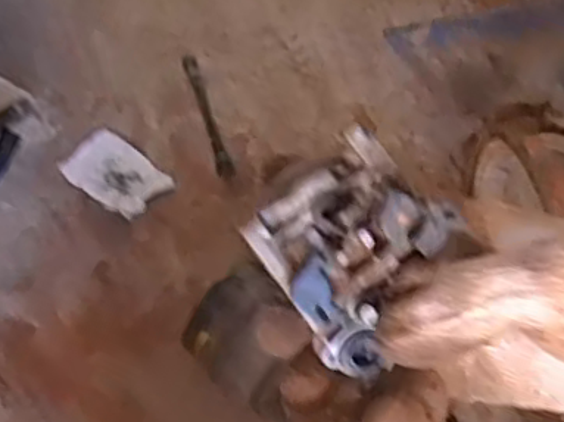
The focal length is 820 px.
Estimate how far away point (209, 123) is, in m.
1.068
